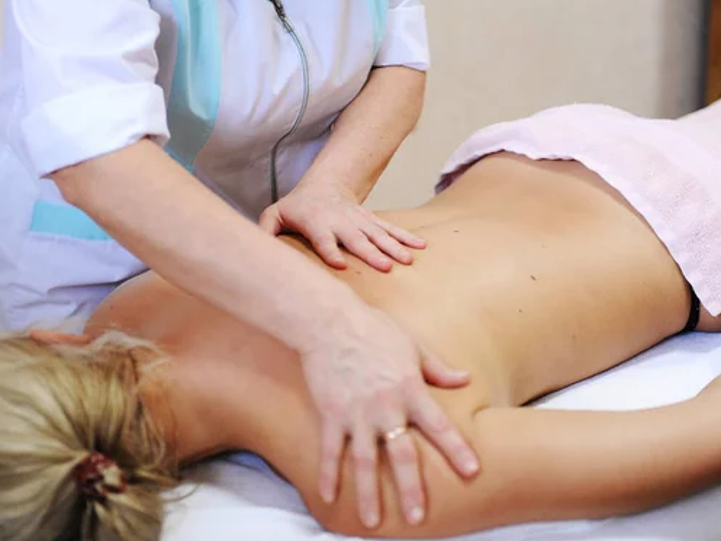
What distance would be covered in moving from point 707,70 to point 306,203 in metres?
2.33

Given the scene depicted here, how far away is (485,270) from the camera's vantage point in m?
1.09

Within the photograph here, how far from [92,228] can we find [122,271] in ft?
0.24

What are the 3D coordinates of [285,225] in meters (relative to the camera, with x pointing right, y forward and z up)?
(-0.10, 1.17, 0.06)

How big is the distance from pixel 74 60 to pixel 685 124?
92 centimetres

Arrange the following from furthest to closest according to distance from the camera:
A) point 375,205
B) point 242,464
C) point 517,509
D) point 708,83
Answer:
1. point 708,83
2. point 375,205
3. point 242,464
4. point 517,509

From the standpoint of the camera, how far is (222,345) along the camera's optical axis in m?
1.00

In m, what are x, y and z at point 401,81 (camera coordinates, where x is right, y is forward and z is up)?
(0.06, 1.38, 0.29)

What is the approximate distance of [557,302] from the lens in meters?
1.09

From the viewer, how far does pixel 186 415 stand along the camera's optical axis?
38.9 inches

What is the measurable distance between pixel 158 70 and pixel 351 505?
0.60 m

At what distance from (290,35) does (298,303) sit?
498mm

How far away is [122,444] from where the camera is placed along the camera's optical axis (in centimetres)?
91

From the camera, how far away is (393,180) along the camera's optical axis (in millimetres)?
2461

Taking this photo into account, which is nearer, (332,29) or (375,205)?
(332,29)

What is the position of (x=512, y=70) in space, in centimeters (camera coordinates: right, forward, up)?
(45, 261, 59)

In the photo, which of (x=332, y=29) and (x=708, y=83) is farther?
(x=708, y=83)

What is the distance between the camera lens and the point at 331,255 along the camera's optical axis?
1073 mm

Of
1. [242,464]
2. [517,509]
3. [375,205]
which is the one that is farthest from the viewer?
[375,205]

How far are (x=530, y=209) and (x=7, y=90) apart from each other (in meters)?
0.70

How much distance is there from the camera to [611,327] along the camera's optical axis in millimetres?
1136

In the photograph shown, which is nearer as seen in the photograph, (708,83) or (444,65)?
(444,65)

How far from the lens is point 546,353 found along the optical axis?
1.07 m
